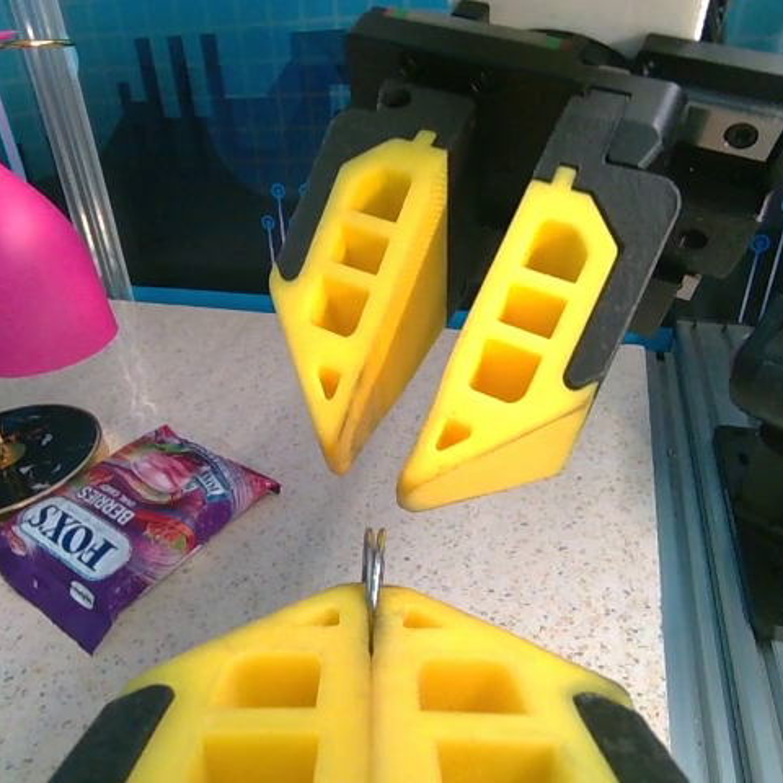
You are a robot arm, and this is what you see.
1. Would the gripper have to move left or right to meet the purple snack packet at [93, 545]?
Left
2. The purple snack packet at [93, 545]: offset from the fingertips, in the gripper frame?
Left by 17.6 centimeters; down by 19.6 centimeters; forward by 24.1 centimeters
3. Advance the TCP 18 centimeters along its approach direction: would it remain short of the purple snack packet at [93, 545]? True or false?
True
